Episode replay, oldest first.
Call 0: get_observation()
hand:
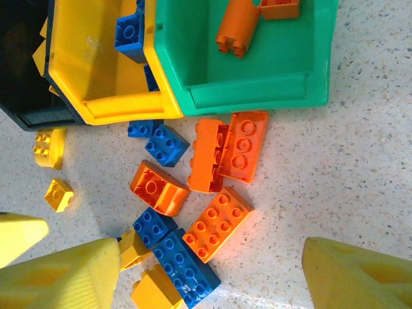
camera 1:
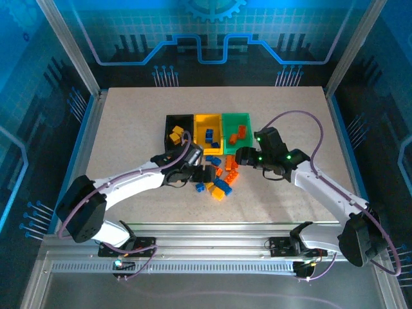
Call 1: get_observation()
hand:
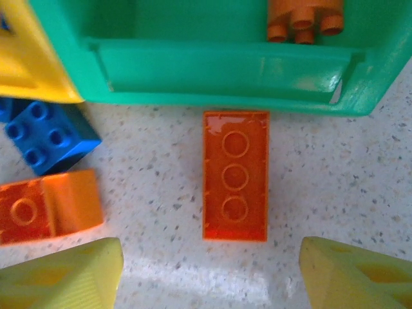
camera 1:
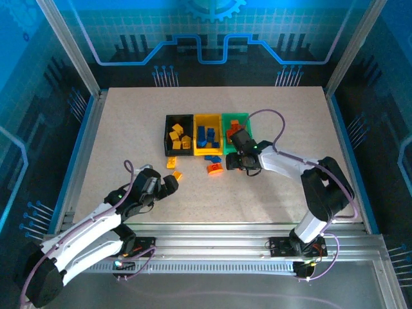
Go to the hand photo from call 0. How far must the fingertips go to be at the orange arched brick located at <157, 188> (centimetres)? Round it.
16 centimetres
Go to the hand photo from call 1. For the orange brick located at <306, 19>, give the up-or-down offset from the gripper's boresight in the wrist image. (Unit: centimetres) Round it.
up by 8 centimetres
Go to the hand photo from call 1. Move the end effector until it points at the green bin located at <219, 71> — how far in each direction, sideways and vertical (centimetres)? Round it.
right by 0 centimetres / up by 6 centimetres
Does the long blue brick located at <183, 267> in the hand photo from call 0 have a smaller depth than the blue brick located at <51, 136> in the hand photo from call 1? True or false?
false
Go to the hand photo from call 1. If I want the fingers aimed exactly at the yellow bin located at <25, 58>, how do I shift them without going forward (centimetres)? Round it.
left by 7 centimetres / up by 6 centimetres
